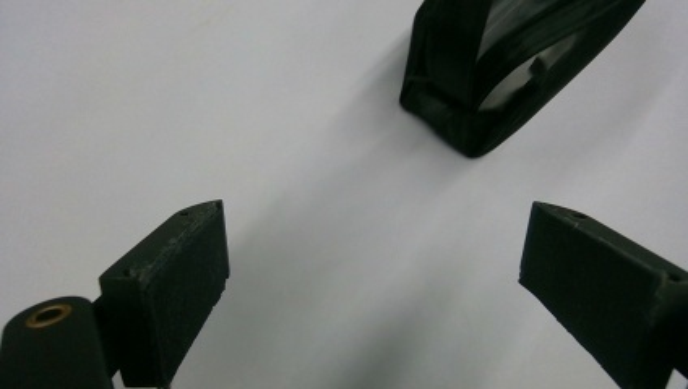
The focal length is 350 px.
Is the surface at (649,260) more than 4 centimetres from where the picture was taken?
Yep.
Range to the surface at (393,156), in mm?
191
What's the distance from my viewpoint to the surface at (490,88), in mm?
150
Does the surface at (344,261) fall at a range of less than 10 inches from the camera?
Yep.
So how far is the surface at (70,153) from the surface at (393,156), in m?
0.18
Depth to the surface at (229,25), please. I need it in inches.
10
